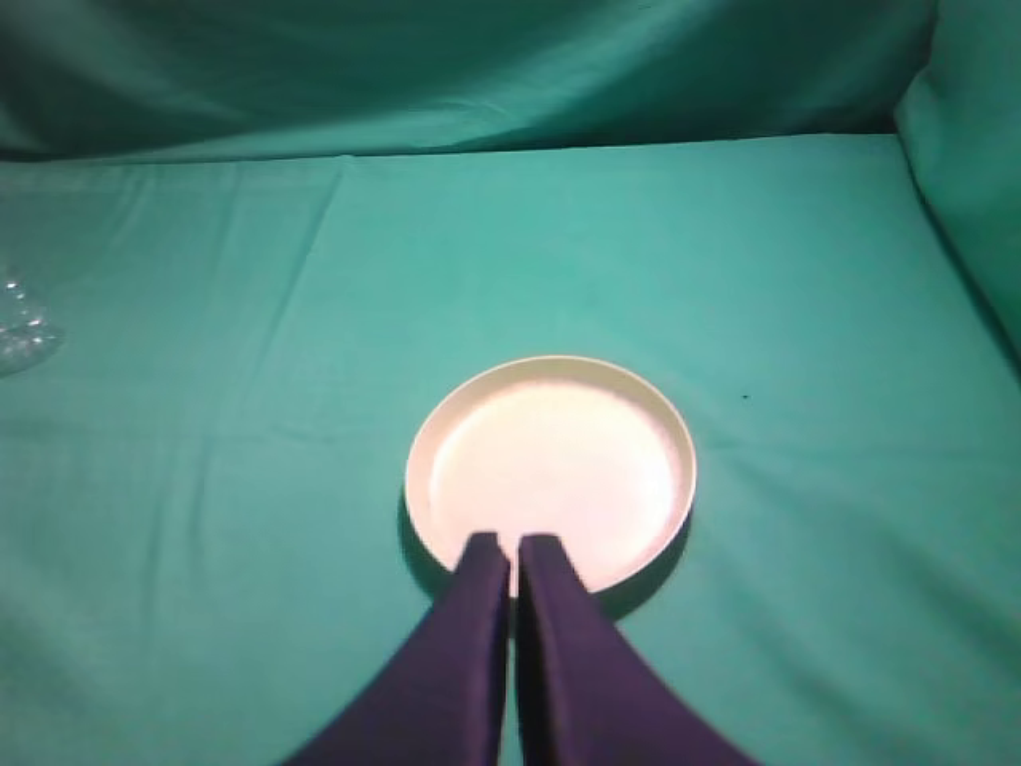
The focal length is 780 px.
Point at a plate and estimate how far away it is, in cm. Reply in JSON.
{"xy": [568, 447], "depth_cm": 52.4}
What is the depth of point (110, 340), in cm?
67.4
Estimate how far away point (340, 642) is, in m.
0.459
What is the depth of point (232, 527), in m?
0.523
